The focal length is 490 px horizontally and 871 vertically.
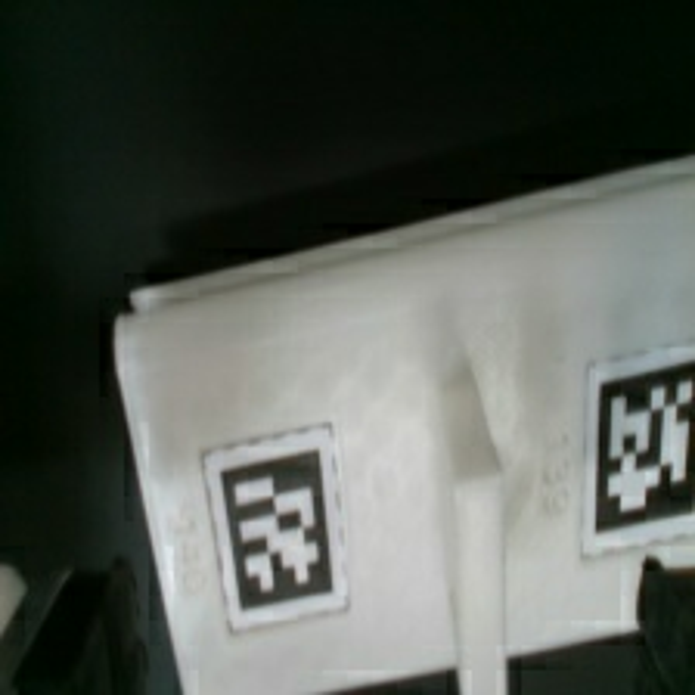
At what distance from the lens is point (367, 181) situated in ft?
0.318

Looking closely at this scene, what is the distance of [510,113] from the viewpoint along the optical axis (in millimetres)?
94

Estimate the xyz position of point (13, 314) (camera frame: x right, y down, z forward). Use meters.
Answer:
(-0.071, -0.003, 0.102)

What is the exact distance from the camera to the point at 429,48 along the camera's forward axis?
0.300ft

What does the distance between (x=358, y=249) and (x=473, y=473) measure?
3.2 centimetres

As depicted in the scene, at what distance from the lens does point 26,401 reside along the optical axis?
10.7 cm

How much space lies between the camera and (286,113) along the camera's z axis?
9.4cm

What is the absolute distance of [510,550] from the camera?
0.330 feet

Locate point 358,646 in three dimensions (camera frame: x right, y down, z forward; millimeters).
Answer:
(1, 37, 106)

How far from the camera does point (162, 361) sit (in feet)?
0.301

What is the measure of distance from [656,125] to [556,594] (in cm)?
5.6

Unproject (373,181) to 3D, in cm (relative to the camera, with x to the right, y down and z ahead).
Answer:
(0.4, -1.8, 9.7)

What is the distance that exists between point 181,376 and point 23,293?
1.50 inches

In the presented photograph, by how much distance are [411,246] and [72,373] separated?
7.4 centimetres

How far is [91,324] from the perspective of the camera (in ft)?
0.338

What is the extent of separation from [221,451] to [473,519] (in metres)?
0.048

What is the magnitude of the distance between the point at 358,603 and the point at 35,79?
85 mm

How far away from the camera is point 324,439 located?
9.5 cm
